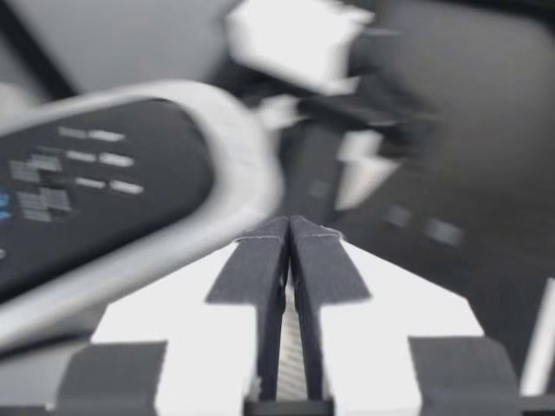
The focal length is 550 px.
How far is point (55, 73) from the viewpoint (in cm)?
43.3

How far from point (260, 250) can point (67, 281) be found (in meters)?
0.15

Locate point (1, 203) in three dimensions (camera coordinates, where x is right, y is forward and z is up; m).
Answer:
(-0.123, 0.231, 0.000)

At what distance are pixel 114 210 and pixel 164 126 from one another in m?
0.05

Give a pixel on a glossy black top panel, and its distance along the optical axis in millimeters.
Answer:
(96, 191), 233 millimeters

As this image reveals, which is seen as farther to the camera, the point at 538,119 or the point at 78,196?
the point at 538,119

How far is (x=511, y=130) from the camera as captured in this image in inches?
21.73

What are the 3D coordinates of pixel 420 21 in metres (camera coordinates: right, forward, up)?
(0.145, 0.642, 0.213)

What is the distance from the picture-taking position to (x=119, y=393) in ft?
0.18

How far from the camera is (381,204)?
0.54 m

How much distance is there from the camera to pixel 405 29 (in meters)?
0.64

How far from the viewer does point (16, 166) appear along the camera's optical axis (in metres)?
0.24

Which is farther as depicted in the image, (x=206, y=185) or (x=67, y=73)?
(x=67, y=73)

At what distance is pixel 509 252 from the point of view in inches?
19.33

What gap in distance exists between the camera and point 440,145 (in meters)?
0.56

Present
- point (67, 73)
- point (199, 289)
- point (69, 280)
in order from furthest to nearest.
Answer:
point (67, 73) → point (69, 280) → point (199, 289)

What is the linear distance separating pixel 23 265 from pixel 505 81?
1.685 ft

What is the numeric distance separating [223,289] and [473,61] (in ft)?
1.93
